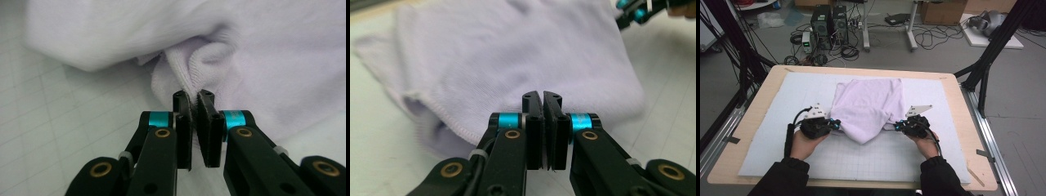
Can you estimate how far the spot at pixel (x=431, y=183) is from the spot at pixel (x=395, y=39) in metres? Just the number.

0.281

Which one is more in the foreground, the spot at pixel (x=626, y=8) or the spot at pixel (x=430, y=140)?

spot at pixel (x=430, y=140)

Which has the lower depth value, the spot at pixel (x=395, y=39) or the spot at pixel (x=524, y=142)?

spot at pixel (x=524, y=142)

